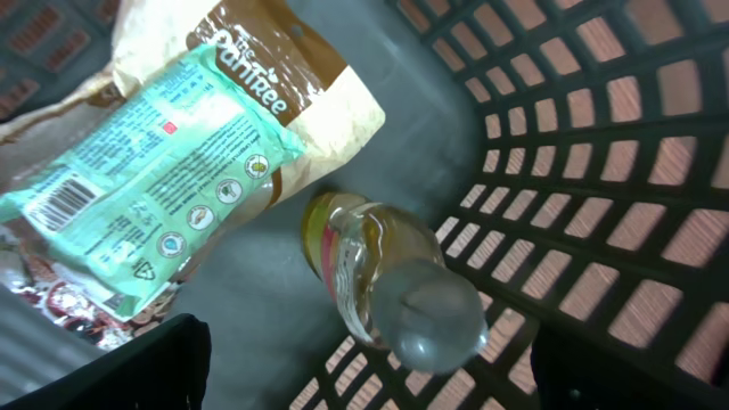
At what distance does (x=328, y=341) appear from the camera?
0.261 metres

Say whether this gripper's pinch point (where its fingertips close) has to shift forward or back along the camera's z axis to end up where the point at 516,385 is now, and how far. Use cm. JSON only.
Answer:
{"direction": "forward", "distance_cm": 5.2}

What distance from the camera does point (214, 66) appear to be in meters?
0.191

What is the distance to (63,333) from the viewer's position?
0.734ft

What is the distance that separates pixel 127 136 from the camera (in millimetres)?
175

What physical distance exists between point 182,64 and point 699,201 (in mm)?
237

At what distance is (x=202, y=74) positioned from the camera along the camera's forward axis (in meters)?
0.185

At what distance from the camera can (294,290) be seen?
0.259 meters

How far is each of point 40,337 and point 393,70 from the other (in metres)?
0.282

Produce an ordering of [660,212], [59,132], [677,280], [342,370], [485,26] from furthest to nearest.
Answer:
[342,370]
[485,26]
[59,132]
[660,212]
[677,280]

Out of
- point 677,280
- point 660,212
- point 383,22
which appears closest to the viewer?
point 677,280

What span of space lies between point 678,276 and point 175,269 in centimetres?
21.6

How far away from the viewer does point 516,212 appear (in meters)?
0.218

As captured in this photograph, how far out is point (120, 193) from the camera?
0.579ft

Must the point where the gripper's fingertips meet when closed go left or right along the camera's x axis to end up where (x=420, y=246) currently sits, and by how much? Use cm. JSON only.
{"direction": "right", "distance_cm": 2.0}

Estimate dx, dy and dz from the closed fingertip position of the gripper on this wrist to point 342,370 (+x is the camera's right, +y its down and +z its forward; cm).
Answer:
(-1.4, 7.0, 13.7)

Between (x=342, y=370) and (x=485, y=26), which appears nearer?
(x=485, y=26)

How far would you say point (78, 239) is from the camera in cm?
17.2

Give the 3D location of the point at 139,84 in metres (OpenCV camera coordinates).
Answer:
(-0.113, -0.061, 0.184)

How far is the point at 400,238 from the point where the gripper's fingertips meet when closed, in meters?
0.045

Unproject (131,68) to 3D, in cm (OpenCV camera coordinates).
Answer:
(-11.7, -6.9, 18.4)

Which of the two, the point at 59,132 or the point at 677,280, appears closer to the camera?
the point at 677,280

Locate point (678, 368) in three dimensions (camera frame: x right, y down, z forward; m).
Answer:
(0.098, 0.051, 0.115)

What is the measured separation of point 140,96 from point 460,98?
202 mm

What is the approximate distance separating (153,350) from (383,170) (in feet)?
0.686

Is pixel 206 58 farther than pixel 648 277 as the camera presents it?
Yes

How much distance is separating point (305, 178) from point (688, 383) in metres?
0.198
